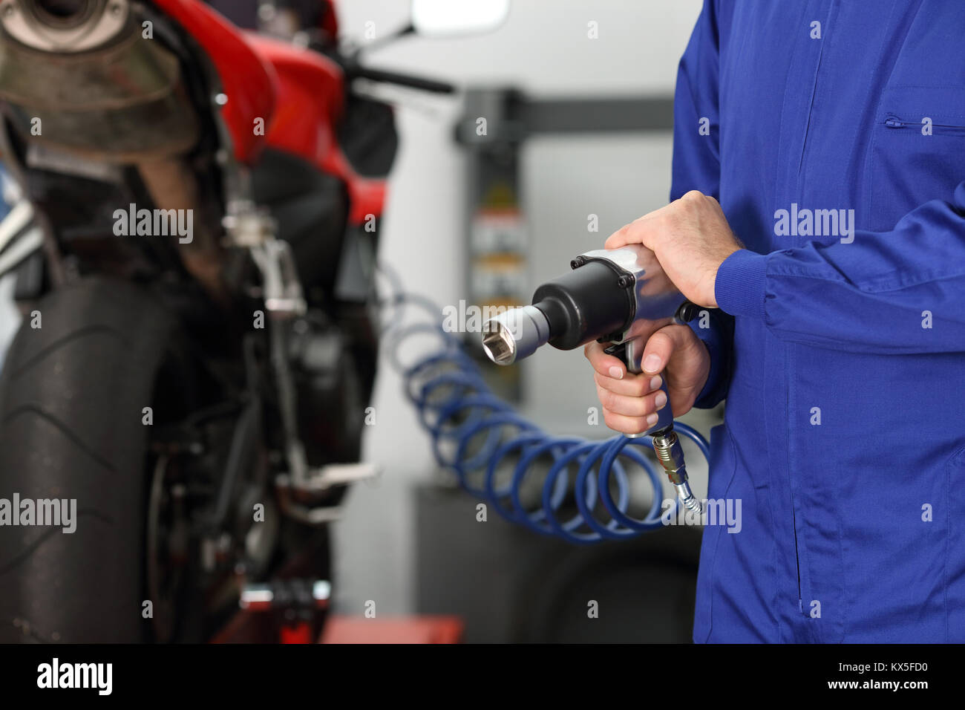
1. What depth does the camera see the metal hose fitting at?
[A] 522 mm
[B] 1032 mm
B
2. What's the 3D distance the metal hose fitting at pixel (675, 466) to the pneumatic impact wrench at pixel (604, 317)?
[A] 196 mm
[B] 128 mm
A
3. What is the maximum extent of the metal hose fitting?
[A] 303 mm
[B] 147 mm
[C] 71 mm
C
